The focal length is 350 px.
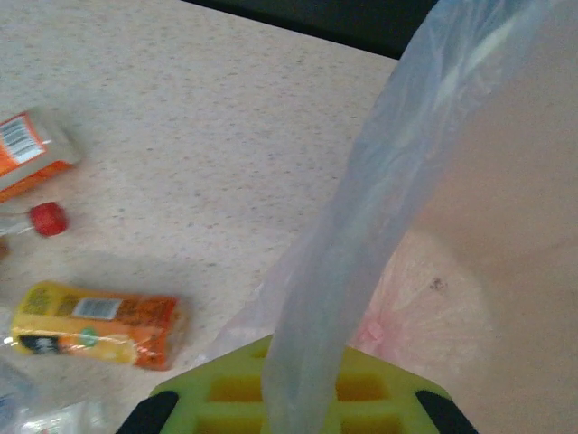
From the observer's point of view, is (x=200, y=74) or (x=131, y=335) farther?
(x=200, y=74)

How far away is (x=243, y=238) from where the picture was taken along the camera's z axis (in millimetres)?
364

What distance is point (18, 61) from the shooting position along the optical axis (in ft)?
1.246

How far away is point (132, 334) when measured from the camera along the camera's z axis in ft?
0.925

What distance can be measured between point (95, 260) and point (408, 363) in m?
0.302

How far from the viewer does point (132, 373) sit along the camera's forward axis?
333 mm

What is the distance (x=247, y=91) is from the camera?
0.393 m

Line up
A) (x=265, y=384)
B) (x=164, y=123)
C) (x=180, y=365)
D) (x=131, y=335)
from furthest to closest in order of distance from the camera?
(x=164, y=123) → (x=180, y=365) → (x=131, y=335) → (x=265, y=384)

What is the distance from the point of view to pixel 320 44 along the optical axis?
0.409m

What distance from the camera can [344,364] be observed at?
0.072 metres

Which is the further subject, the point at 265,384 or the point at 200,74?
the point at 200,74

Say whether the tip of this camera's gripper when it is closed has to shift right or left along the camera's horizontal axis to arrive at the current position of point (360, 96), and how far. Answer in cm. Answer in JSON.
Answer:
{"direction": "right", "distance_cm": 7.9}

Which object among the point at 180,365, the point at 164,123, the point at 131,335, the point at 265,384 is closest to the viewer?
the point at 265,384

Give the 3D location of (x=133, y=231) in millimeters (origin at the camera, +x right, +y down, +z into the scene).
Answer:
(-159, 11, 357)

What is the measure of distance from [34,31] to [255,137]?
272 mm

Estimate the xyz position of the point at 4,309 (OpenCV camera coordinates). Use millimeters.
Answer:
(-273, 85, 335)

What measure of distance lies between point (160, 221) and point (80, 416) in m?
0.183

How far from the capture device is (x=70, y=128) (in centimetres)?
37.1

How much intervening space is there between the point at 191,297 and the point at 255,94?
0.229 metres

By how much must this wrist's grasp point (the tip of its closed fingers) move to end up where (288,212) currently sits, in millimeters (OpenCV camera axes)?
(-3, -43, 279)

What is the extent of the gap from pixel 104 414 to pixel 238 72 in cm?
37.1

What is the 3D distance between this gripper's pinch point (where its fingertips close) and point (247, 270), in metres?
0.270

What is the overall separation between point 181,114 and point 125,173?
0.087 meters

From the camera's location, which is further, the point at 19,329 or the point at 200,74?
the point at 200,74

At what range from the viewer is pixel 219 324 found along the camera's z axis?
1.140 ft

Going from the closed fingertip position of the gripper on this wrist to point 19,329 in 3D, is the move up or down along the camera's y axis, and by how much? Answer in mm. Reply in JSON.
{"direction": "down", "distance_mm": 54}

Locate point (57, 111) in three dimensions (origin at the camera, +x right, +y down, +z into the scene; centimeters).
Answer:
(-24.9, -11.6, 37.4)
